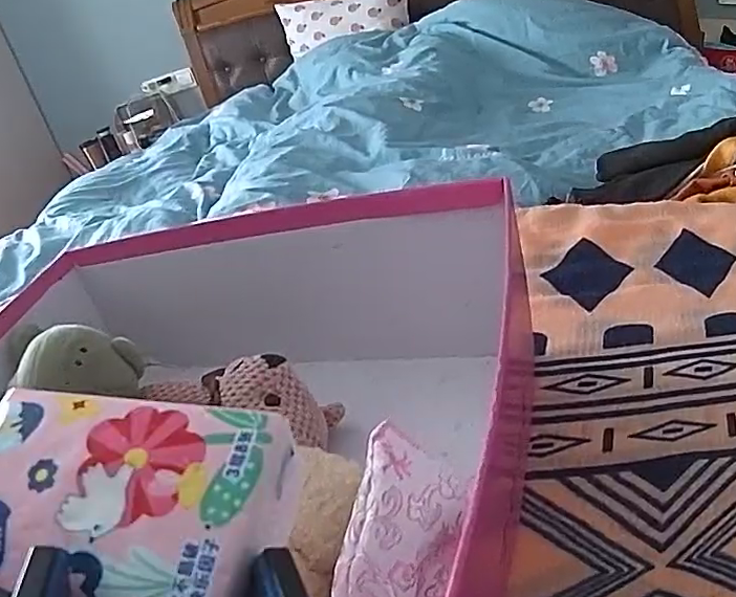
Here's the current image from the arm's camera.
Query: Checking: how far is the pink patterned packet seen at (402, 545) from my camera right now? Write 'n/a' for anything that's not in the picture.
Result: The depth is 20.3 centimeters.
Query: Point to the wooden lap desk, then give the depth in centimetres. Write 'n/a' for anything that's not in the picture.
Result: n/a
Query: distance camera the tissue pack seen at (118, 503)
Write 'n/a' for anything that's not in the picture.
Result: It's roughly 11.5 centimeters from the lens.
